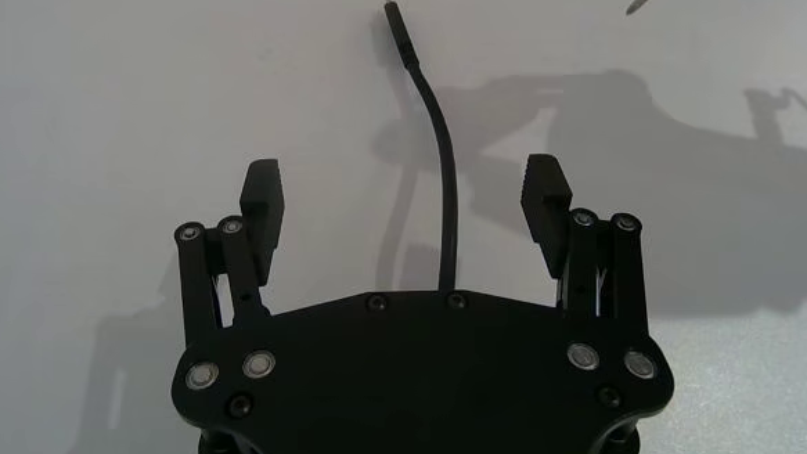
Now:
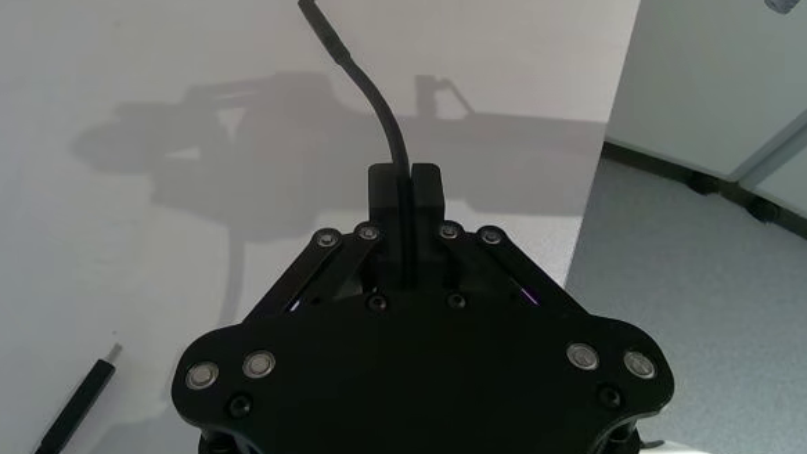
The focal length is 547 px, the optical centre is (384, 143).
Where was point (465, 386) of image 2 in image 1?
on the gripper
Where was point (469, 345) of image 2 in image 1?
on the gripper
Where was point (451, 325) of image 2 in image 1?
on the gripper
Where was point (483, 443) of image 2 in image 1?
on the gripper
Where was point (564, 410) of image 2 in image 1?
on the gripper
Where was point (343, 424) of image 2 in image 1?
on the gripper
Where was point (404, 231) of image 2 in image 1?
moved
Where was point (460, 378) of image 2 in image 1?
on the gripper
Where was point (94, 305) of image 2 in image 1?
hidden
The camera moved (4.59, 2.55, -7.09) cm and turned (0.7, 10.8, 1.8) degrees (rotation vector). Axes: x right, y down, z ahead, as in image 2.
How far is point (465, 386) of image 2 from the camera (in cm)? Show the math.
Same point in image 1: it moves with the camera, so can't triangulate
Depth by eye: about 9.7 cm
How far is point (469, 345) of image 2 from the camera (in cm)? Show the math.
Same point in image 1: it moves with the camera, so can't triangulate
Depth by eye: about 10.5 cm
